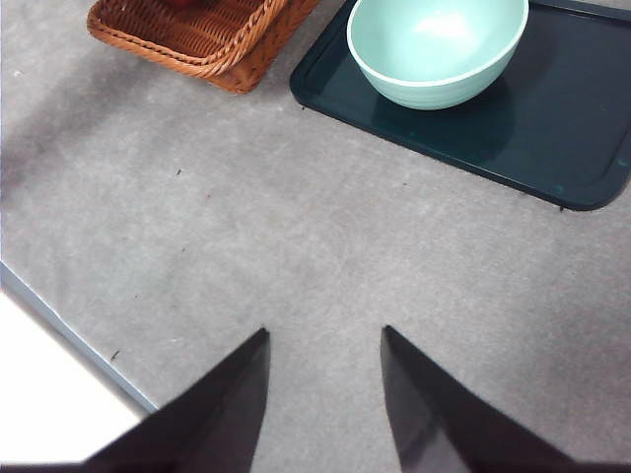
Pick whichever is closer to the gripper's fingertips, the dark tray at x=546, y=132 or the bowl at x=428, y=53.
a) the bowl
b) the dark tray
b
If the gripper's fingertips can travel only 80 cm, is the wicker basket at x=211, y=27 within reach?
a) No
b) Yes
b
